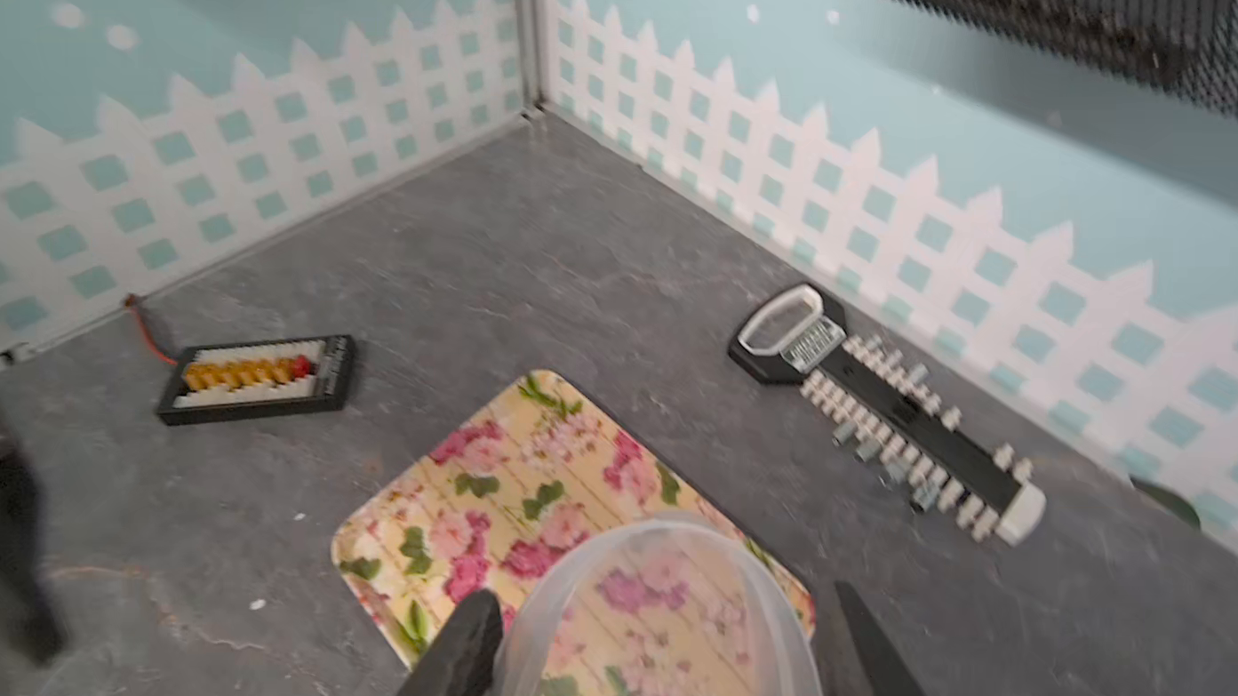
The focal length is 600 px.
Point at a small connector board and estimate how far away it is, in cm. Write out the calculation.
Position in the image: (237, 380)
Endpoints: (252, 343), (258, 417)
Span in the image = √((258 - 252)² + (417 - 343)²) = 74 px
Physical span ≈ 6.7 cm
Distance from the camera = focal length × physical span / span in the image = 600 × 6.7 / 74 = 54.3 cm
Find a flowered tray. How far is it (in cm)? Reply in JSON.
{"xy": [539, 474], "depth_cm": 48.5}
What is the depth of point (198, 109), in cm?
61.9
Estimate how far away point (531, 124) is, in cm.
83.8
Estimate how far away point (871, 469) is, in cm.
50.8
